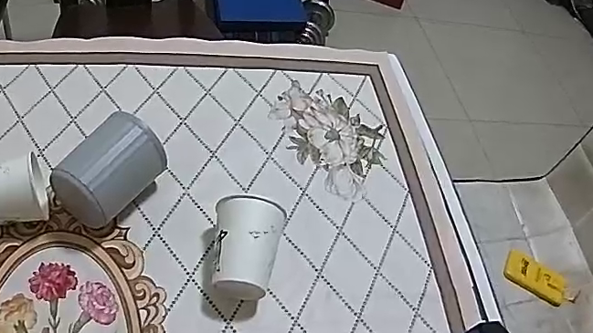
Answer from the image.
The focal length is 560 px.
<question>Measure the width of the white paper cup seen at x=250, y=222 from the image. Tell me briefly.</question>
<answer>Somewhere near 5.9 cm.</answer>
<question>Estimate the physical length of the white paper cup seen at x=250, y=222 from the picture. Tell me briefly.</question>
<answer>About 10.4 cm, I think.</answer>
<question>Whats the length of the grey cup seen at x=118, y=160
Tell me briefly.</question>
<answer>12.3 cm end to end.</answer>
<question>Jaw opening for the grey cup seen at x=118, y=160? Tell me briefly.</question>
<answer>About 8.2 cm across.</answer>
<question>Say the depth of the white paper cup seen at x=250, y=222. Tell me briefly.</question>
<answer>Roughly 56.1 cm from the viewpoint.</answer>
